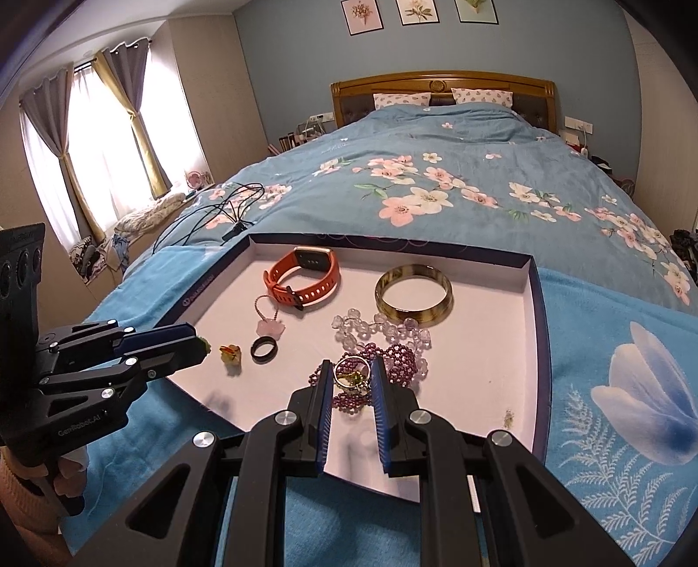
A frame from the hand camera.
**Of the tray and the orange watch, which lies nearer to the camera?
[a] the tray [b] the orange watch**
a

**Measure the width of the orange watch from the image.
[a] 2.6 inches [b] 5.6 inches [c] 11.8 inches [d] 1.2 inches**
a

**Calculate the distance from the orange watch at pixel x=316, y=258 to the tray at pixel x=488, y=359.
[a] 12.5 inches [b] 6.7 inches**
b

